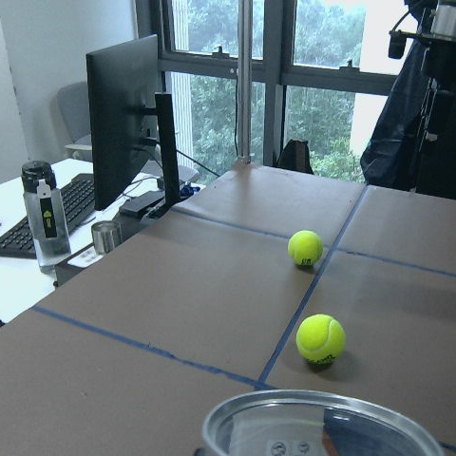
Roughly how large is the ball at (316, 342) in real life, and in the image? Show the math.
True size ≈ 6.9 cm
Endpoints: (303, 356), (337, 321)
Apparent size = √((337 − 303)² + (356 − 321)²) = 49 px
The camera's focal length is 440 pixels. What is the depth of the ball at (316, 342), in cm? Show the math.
Depth = focal length × true size / apparent size = 440 × 6.9 / 49 = 62.0 cm
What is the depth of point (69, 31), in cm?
220.4
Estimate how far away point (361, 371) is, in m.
0.623
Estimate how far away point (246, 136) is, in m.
1.315
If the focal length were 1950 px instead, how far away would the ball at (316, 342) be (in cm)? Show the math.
Depth = focal length × true size / apparent size = 1950 × 6.9 / 49 = 274.6 cm
